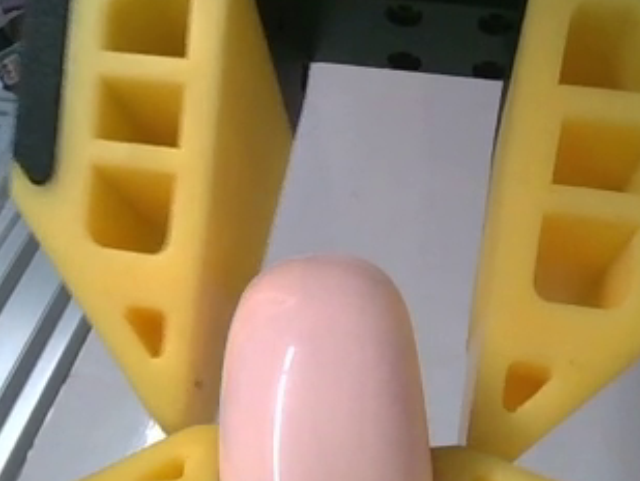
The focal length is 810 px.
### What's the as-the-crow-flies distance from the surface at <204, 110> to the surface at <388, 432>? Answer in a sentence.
A string stretched from the surface at <204, 110> to the surface at <388, 432> would measure 0.045m.

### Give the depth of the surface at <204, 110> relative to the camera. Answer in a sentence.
Looking through the camera, the surface at <204, 110> is about 0.097m away.

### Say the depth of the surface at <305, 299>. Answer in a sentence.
The distance between the lens and the surface at <305, 299> is 0.077m.

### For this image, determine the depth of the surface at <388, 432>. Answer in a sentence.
The photo places the surface at <388, 432> at a depth of 0.072m.

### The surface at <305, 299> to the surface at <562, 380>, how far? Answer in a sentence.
Between the surface at <305, 299> and the surface at <562, 380>, the distance is 0.032m.

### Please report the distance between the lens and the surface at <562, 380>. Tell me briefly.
Measured from the camera, the surface at <562, 380> is 0.090m away.

